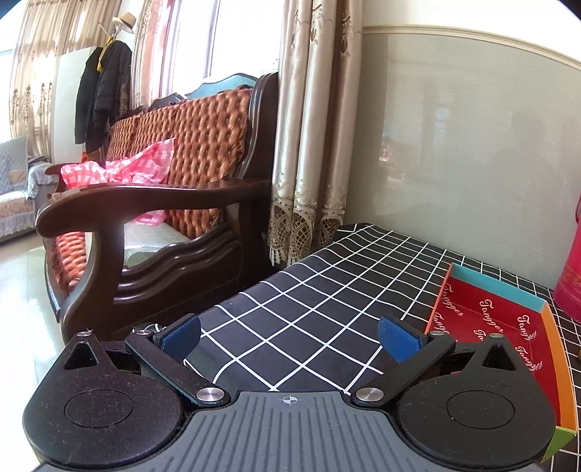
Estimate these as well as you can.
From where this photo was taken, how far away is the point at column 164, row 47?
Close to 1.207 m.
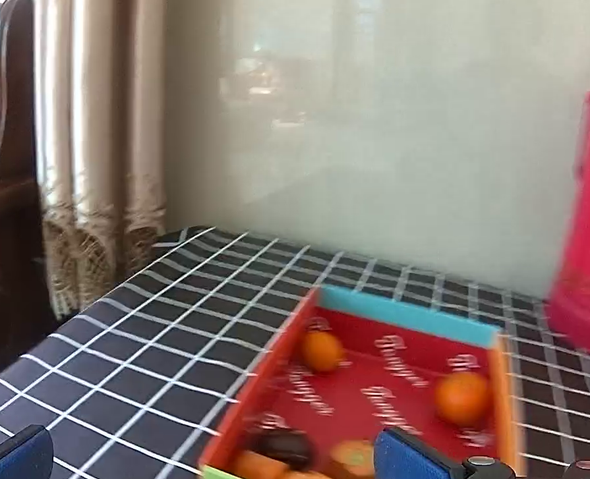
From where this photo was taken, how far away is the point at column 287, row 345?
Close to 0.352 m.
